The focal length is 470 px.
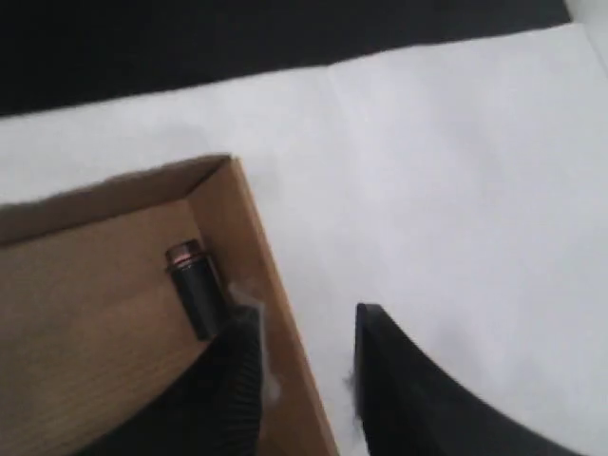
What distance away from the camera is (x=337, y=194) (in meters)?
0.257

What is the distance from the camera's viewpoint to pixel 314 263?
9.50 inches

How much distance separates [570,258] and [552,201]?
44 mm

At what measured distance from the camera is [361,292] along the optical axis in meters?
0.252

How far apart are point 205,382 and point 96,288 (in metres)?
0.120

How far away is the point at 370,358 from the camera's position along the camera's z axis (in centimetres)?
9.7

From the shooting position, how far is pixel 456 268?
0.293m

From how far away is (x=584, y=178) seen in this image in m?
0.381

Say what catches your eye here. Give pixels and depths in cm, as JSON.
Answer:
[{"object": "cardboard box", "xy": [252, 238], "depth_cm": 16.7}]

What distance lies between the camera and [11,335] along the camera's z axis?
166mm

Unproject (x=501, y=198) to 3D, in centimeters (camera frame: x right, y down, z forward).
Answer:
(13.6, -0.7, 32.6)

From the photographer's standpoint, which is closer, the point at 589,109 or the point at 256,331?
the point at 256,331

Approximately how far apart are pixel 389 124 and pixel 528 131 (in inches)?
5.34

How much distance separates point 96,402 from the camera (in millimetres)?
175

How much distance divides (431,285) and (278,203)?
11.0cm

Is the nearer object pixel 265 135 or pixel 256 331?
pixel 256 331

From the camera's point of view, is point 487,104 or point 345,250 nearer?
point 345,250

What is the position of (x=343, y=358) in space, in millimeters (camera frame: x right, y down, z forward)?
(20, 76, 238)
